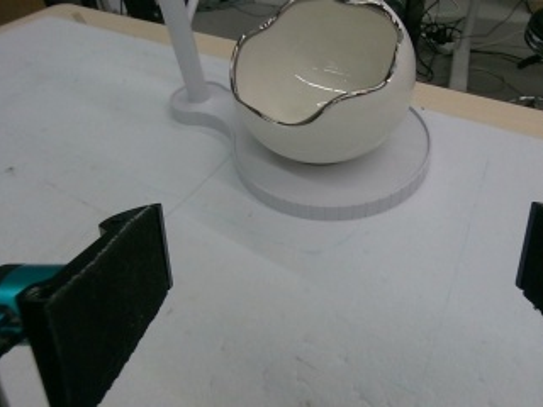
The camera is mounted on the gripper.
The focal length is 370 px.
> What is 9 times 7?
63
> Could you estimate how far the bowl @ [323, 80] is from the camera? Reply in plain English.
Around 31.2 cm.
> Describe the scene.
A glossy white bowl with a wavy, silver-coloured rim sits tilted on a round, pale base with an upright post beside it. They are on a white tabletop with a light wooden edge, with dark cables visible behind. Black gripper fingers show at the left and right edges.
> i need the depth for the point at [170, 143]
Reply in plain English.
Approximately 34.4 cm.
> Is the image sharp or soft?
Slightly soft and grainy
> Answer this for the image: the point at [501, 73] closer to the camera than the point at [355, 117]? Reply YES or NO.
NO.
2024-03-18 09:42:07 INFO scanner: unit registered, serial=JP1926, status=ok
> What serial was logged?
The logged serial is JP1926.
